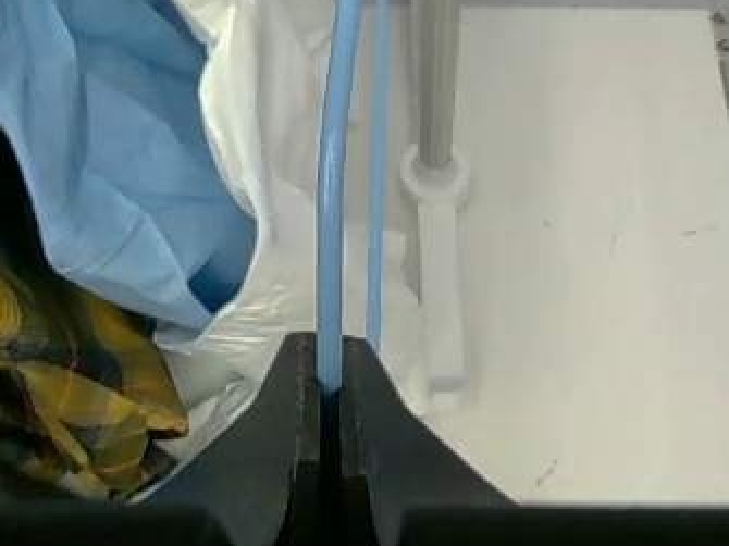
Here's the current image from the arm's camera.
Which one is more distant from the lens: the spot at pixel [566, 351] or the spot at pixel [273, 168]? spot at pixel [566, 351]
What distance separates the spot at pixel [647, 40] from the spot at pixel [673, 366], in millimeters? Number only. 291
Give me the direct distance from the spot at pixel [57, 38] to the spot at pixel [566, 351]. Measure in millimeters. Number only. 436
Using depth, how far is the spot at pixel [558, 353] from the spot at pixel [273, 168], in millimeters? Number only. 372
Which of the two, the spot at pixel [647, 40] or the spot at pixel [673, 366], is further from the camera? spot at pixel [647, 40]
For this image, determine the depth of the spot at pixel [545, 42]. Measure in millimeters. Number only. 733
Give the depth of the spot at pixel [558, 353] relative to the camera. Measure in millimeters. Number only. 629
